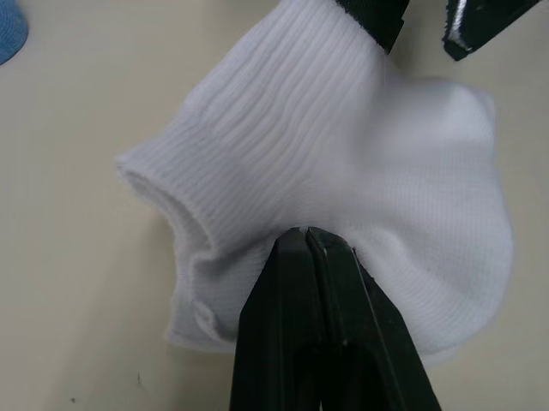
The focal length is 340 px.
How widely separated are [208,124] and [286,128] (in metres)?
0.020

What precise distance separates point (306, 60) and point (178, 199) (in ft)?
0.159

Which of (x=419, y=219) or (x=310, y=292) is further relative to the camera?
(x=419, y=219)

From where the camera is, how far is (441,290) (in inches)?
3.30

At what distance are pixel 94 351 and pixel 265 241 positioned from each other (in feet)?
0.187

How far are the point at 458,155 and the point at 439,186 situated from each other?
1.3cm

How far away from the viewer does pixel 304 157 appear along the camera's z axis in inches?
3.61

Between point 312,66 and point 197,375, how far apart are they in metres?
0.085

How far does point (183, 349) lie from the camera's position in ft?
0.291

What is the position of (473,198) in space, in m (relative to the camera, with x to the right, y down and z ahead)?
(0.054, -0.002, 0.091)

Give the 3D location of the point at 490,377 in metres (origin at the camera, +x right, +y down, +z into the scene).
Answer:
(0.051, 0.041, 0.080)

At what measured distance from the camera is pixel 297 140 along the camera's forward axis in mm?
90

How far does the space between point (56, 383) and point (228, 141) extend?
0.080m

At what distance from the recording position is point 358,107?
0.097m

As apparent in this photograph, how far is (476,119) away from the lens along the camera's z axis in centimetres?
10.5

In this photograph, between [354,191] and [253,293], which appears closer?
[253,293]

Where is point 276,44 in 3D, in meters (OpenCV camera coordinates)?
(0.000, -0.041, 0.085)

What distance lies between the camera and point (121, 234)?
102 mm

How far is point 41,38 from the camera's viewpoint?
0.159 m

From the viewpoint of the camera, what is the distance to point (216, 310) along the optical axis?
3.40 inches

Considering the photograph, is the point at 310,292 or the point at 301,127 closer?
the point at 310,292
